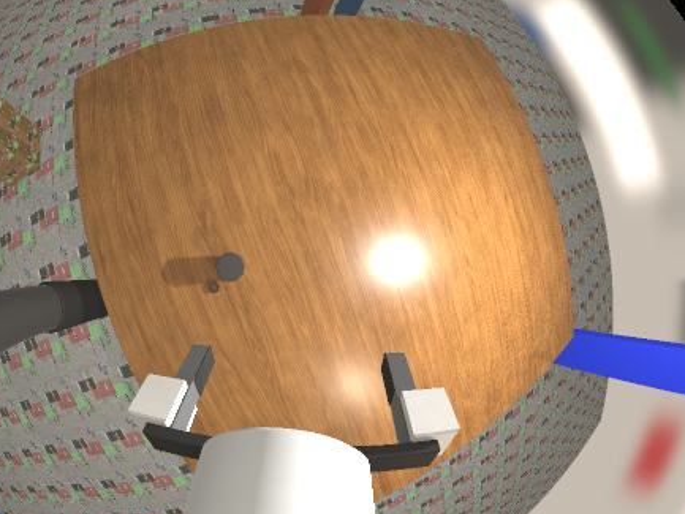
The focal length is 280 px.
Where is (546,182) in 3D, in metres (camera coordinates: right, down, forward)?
(0.663, -0.248, 0.715)

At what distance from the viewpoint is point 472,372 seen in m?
0.556

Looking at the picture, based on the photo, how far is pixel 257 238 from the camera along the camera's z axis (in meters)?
0.417

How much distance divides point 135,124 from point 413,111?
1.806 feet

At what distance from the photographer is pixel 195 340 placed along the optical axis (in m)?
0.374

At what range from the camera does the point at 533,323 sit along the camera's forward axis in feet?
2.127

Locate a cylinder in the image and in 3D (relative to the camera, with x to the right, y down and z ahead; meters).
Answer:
(230, 266), at (-0.147, 0.011, 0.343)

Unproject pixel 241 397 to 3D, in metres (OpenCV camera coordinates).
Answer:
(-0.162, 0.229, 0.390)

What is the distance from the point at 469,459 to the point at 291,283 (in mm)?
2215

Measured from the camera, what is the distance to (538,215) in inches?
26.69

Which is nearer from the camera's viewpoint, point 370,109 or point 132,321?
point 132,321

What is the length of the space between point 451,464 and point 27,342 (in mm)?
2859

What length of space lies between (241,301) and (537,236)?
2.546 feet

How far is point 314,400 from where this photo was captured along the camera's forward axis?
1.414ft

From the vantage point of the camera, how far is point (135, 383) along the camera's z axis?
95.3 centimetres

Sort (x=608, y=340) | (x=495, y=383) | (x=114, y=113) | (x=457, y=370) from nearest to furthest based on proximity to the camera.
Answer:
(x=114, y=113)
(x=457, y=370)
(x=495, y=383)
(x=608, y=340)

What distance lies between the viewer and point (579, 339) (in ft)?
3.181

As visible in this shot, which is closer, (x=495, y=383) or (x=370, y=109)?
(x=370, y=109)
